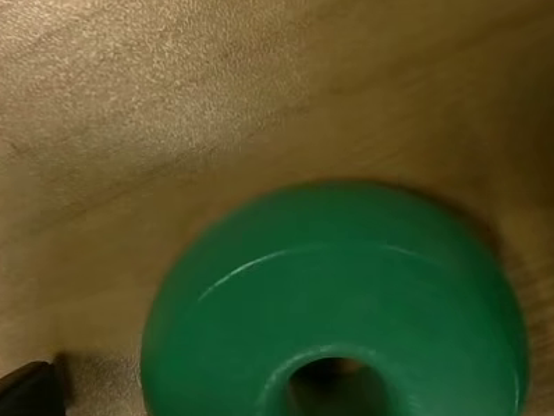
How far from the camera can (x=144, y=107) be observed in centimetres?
8.2

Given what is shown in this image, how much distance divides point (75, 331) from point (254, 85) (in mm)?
52

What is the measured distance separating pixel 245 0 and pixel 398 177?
0.034 metres

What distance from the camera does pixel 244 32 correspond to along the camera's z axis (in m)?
0.078

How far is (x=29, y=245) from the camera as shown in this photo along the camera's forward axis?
91 millimetres

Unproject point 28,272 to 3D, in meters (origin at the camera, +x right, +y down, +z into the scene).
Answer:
(-0.041, 0.011, 0.092)

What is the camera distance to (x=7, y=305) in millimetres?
94

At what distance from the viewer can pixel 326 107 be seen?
0.081 metres

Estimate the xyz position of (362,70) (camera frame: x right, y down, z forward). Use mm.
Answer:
(13, -20, 79)

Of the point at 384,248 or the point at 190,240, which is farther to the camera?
the point at 190,240

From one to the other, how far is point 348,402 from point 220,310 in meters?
0.029

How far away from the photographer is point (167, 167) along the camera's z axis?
0.085 meters

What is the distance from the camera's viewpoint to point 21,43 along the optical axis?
81mm

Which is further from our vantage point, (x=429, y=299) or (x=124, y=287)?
(x=124, y=287)

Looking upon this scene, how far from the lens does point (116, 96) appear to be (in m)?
0.082

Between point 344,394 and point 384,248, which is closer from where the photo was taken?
point 384,248

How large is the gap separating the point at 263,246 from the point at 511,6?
4.9 centimetres

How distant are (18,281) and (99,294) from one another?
0.013 meters

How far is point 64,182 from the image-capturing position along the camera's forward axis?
8.7cm

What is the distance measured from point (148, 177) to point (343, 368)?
0.045 m

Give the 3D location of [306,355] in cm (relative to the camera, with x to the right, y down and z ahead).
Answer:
(0.4, 2.0, 7.3)
